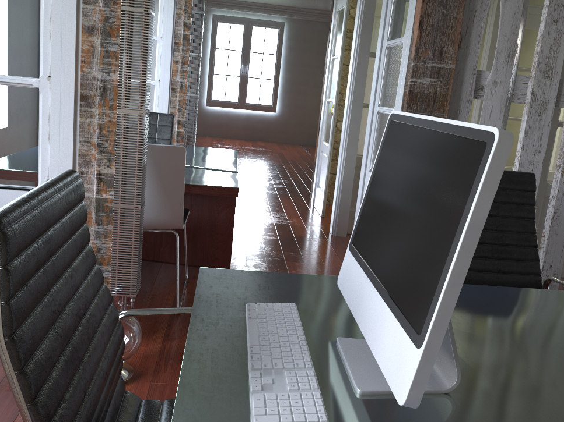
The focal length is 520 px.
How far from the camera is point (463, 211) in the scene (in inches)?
28.1

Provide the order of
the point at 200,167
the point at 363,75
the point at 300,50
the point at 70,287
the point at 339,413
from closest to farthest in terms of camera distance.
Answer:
the point at 339,413
the point at 70,287
the point at 200,167
the point at 363,75
the point at 300,50

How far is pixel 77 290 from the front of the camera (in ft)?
3.42

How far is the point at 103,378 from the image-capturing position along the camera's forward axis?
3.44ft

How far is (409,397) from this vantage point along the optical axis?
0.75 meters

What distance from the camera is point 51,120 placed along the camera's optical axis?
2.08m

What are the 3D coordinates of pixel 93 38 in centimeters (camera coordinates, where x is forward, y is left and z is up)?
(200, 75, 68)

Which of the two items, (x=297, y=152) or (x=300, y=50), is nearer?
(x=297, y=152)

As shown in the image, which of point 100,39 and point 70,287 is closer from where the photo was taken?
point 70,287

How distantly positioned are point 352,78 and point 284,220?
1491 mm

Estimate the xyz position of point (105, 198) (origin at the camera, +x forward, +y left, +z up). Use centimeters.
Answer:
(216, 74, 5)

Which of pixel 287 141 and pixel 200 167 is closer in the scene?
pixel 200 167

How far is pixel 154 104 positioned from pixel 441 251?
4.76 meters

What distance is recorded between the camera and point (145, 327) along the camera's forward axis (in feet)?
8.58

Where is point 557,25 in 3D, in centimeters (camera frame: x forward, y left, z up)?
(211, -114, 77)

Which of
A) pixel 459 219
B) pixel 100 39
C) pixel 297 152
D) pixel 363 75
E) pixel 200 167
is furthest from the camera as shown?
pixel 297 152

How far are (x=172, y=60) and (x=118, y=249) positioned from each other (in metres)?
3.29

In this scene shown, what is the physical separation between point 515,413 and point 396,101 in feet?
7.93

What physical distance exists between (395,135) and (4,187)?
177 centimetres

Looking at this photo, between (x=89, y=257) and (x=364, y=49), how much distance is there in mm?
3590

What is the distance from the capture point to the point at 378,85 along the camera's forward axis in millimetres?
3504

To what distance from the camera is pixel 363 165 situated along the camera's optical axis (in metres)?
3.72

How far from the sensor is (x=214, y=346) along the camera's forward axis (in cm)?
102
